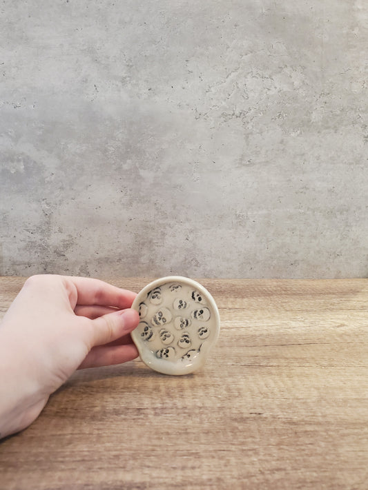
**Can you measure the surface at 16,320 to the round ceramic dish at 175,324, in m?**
The 3D distance between the surface at 16,320 and the round ceramic dish at 175,324 comes to 0.151 meters.

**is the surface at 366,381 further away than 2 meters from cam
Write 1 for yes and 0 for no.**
0

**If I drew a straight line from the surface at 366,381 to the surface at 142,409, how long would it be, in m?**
Measured point to point, the surface at 366,381 and the surface at 142,409 are 0.224 meters apart.

